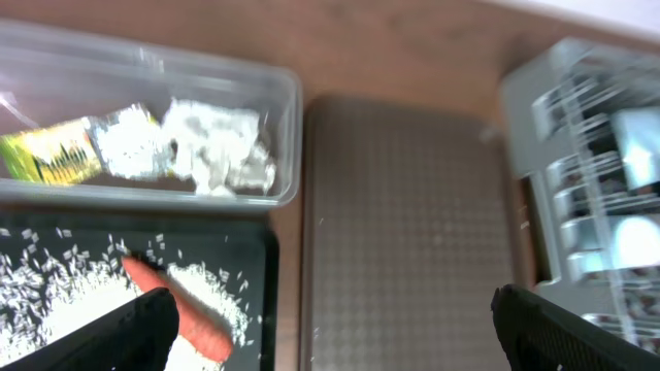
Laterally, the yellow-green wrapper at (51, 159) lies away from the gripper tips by 26.5 cm to the left.
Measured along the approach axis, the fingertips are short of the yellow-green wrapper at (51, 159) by 22.0 cm.
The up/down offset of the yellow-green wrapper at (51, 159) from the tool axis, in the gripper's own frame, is 4.3 cm down.
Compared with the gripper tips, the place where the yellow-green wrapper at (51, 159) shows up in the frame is higher.
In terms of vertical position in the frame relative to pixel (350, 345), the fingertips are further up.
